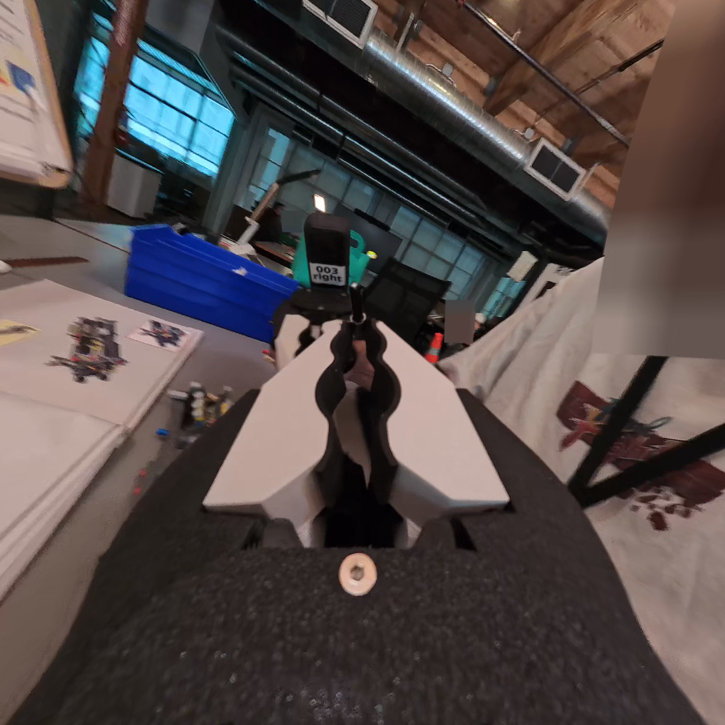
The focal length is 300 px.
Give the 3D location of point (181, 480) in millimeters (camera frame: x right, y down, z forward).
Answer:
(-41, 27, 68)

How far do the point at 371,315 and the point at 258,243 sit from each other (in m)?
1.786

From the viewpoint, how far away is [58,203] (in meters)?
3.193

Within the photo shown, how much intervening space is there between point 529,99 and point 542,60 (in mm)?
809

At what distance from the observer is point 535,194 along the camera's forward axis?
3690mm

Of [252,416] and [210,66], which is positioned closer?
[252,416]

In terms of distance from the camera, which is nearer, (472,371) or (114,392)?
(114,392)

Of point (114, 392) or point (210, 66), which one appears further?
point (210, 66)

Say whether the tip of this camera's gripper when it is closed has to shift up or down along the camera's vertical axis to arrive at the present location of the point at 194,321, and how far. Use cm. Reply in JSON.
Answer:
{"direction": "up", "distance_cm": 5.5}

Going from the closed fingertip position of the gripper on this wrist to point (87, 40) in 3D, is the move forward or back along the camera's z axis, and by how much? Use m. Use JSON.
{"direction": "forward", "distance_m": 0.428}

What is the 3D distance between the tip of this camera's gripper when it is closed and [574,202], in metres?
4.658

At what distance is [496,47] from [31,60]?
4.291 meters

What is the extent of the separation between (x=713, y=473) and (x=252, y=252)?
1585 millimetres

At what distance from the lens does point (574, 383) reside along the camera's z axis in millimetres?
364

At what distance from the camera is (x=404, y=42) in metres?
2.926

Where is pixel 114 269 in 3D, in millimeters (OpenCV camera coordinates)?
(-453, -170, 554)

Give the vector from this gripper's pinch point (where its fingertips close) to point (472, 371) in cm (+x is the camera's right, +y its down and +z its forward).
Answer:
(17.9, 2.9, 34.4)

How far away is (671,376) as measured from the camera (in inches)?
11.32

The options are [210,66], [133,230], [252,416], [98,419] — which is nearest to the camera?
[252,416]

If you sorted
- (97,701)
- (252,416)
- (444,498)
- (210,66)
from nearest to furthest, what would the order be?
(97,701) → (444,498) → (252,416) → (210,66)

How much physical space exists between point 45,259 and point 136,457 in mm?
447

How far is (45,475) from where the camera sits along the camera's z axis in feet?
0.599

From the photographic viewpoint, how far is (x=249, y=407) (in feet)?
0.292

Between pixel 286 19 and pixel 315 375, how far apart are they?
432.5 cm

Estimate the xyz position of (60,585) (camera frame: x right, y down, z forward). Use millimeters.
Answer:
(-149, 110, 150)

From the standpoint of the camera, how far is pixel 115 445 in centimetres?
22.5

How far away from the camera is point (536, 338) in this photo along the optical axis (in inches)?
16.85
